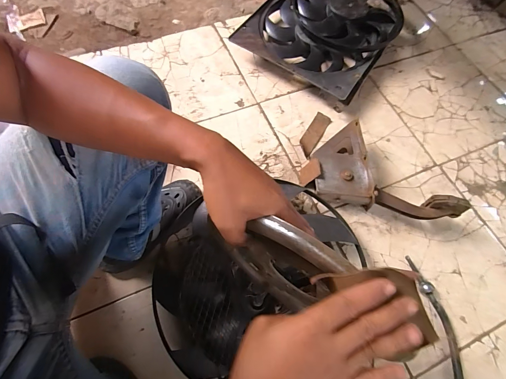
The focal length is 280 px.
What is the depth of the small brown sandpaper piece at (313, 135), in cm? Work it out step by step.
Edge pixels: (329, 117), (304, 155)
True span ≈ 13.9 cm
Span in the image = sqrt((329 - 304)^2 + (155 - 117)^2) = 45 px
Depth = focal length * true span / span in the image = 280 * 13.9 / 45 = 86.5 cm
